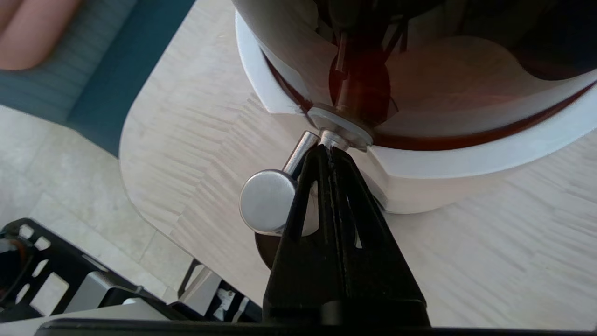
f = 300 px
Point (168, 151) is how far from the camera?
18.1 inches

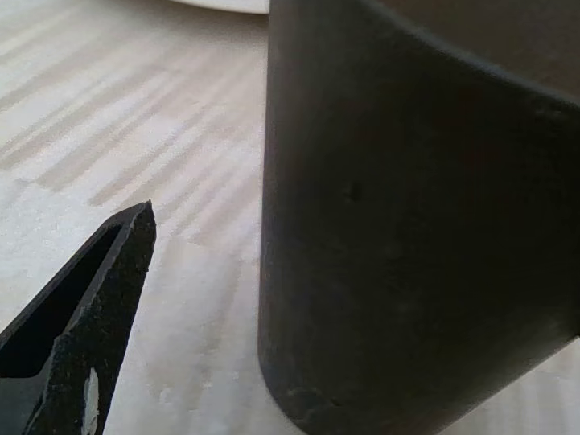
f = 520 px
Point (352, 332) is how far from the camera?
3.5 inches

